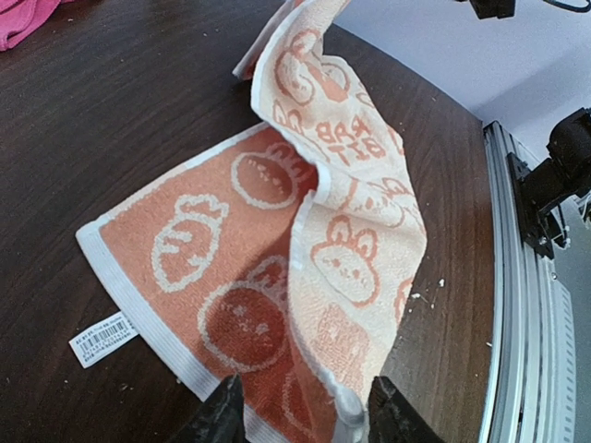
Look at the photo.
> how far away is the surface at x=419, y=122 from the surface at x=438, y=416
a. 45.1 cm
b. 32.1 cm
b.
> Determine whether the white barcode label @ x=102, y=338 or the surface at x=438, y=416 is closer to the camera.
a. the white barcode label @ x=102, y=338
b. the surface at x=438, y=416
a.
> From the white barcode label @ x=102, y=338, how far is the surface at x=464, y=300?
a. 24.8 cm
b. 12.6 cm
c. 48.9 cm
a.
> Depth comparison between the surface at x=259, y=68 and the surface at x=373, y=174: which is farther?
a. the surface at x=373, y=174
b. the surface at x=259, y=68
a.
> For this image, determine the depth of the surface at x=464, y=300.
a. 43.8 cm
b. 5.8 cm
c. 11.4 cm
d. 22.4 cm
d.
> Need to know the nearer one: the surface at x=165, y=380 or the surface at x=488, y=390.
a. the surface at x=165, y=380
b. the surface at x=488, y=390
a.
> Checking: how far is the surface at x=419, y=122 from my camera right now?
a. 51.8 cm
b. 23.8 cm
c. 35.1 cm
c.
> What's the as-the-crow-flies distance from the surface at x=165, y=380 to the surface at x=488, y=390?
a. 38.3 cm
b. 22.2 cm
b.
